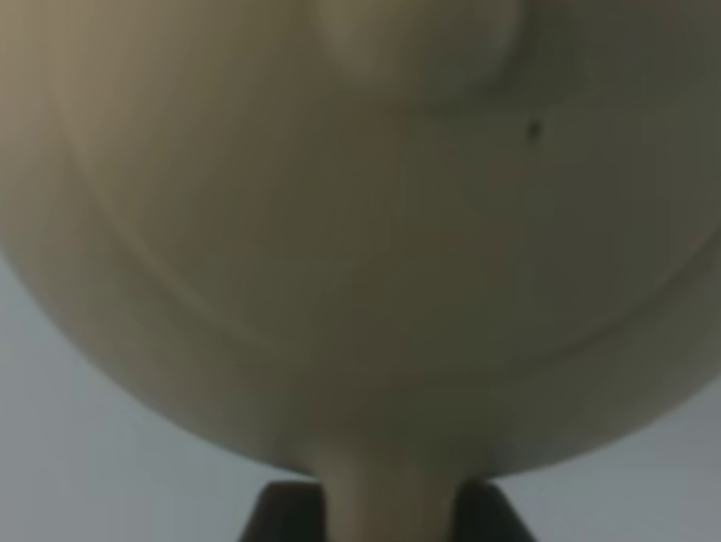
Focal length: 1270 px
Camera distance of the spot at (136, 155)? 10.5 centimeters, roughly.
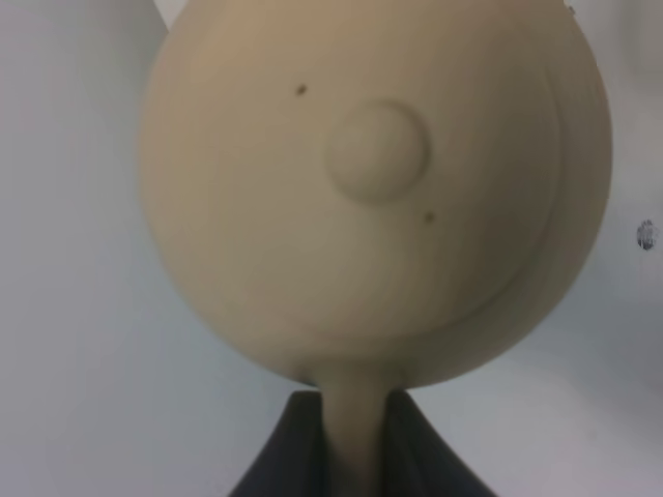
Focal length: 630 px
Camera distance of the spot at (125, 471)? 35.9 centimeters, roughly.
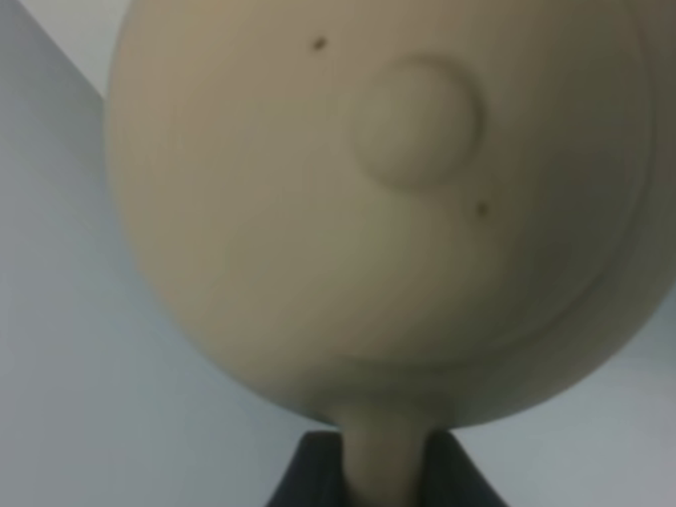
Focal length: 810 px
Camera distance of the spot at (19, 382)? 35.6 centimeters, roughly.
